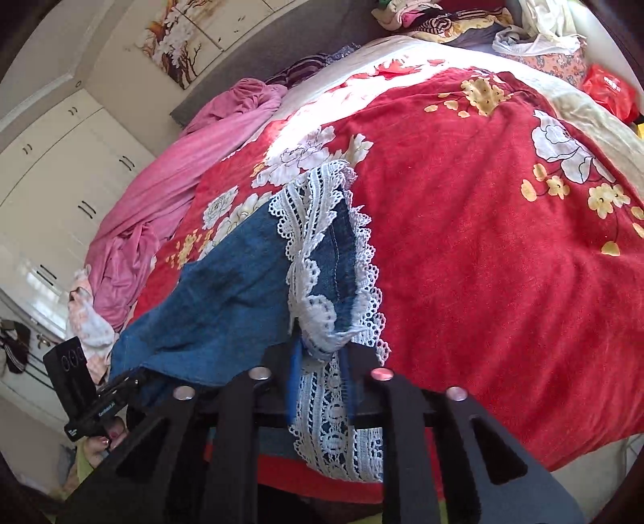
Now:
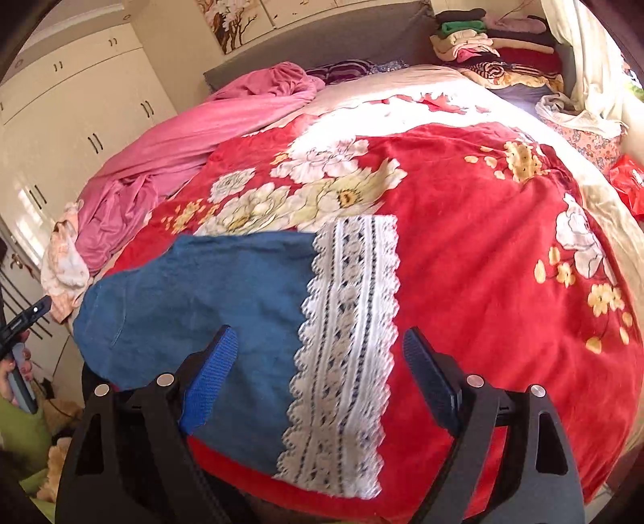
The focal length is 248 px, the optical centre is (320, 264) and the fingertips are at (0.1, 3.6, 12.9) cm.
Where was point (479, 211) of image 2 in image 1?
[449, 152]
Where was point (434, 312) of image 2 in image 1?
[425, 263]
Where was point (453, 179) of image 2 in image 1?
[417, 132]
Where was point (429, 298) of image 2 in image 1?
[417, 251]
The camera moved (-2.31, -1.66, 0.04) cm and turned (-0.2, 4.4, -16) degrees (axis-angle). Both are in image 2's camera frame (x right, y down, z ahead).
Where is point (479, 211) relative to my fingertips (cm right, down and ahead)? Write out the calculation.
Same point in image 1: (449, 152)
Lens distortion: too large to triangulate
Depth ≈ 18.7 cm
Right of the camera ≈ 14.5 cm
Down from the camera ≈ -4.8 cm
From the fingertips = (right, down, depth) - fingertips = (14.5, -4.8, 18.7) - (0.1, 3.6, 12.9) = (14.4, -8.4, 5.8) cm
If I closed now, would that point be between the fingertips? no
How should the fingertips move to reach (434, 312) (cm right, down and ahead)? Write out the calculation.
Same point in image 1: (425, 263)
Lens distortion: too large to triangulate
Depth ≈ 15.1 cm
Right of the camera ≈ 7.6 cm
Down from the camera ≈ 3.2 cm
From the fingertips = (right, down, depth) - fingertips = (7.6, 3.2, 15.1) - (0.1, 3.6, 12.9) = (7.5, -0.4, 2.2) cm
If I closed now, would that point be between the fingertips? no
